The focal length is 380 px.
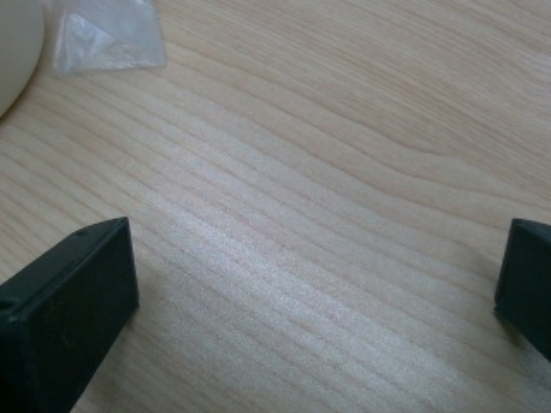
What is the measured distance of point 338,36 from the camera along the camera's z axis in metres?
0.138

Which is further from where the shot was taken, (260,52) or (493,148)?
(260,52)

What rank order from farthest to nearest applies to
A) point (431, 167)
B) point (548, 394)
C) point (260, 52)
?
point (260, 52) → point (431, 167) → point (548, 394)

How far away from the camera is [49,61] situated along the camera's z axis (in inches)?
5.31

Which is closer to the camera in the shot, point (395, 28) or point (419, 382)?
point (419, 382)

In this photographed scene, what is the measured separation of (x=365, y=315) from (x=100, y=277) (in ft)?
0.205

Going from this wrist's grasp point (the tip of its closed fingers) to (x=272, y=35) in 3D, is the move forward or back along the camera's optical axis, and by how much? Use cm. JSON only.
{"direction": "forward", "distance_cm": 2.7}

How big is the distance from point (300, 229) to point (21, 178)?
3.40 inches

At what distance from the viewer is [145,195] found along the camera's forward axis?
11.2 cm

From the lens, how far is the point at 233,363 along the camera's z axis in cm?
9.1

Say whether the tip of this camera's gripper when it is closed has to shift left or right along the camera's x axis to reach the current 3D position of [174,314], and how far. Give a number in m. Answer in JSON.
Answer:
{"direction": "left", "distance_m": 0.037}

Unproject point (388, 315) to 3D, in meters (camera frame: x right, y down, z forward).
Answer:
(0.029, 0.028, 0.095)

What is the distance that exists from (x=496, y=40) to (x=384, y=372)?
12.4 cm

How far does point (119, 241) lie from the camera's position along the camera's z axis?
0.079 m

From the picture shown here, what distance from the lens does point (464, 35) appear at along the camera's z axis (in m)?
0.137

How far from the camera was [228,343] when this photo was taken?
9.3 centimetres

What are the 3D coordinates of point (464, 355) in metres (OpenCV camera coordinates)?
(0.046, 0.036, 0.090)

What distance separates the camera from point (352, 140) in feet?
0.388

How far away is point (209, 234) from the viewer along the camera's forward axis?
0.105 metres

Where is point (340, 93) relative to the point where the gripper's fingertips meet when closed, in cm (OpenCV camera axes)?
(1.1, -4.5, 1.4)

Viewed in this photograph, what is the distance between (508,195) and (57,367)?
0.388ft

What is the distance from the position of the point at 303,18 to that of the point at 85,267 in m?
0.122

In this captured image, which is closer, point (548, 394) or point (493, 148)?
point (548, 394)

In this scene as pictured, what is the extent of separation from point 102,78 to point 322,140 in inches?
3.18

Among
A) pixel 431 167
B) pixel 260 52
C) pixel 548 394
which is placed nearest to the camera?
pixel 548 394

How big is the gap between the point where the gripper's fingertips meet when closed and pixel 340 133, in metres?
0.032

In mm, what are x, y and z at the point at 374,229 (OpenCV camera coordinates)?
(28, 7, 105)
